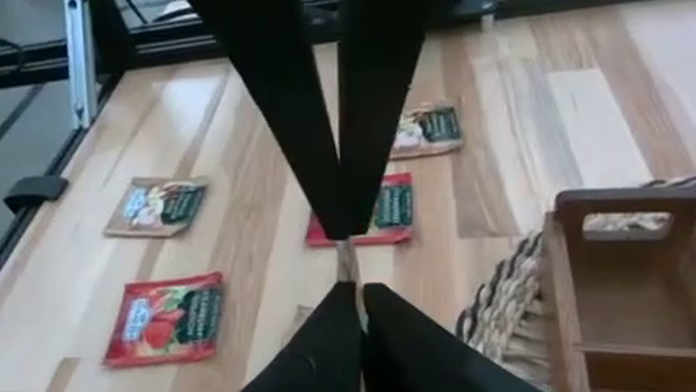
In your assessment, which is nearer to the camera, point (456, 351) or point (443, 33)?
point (456, 351)

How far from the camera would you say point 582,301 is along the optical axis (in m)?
0.302

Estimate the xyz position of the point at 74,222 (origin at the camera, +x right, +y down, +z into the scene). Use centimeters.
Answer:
(-23.5, 2.3, 43.8)

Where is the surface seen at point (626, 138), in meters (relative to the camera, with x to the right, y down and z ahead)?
(0.204, -0.042, 0.405)

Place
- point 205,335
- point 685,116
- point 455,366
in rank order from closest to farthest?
point 455,366
point 205,335
point 685,116

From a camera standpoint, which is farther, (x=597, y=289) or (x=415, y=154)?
(x=415, y=154)

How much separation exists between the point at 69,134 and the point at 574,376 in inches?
20.42

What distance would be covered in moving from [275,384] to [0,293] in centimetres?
42.6

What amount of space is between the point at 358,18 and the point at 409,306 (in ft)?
0.163

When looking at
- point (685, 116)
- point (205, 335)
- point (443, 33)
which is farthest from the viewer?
point (443, 33)

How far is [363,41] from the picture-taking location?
0.089m

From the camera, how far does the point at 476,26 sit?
55.1 centimetres

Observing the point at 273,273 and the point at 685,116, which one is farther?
the point at 685,116

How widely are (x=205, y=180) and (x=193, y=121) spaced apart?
96 millimetres

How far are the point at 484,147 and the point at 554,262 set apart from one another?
0.165 metres

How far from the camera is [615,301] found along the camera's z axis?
0.300 m

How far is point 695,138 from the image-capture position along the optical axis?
39.5 centimetres

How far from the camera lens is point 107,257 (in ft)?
1.322

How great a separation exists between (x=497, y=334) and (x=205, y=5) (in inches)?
10.57

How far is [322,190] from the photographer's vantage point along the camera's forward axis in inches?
4.15

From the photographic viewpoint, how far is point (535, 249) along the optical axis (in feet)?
1.123

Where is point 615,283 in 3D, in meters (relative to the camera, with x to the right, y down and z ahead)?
(0.148, 0.049, 0.304)

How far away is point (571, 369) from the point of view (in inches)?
9.16
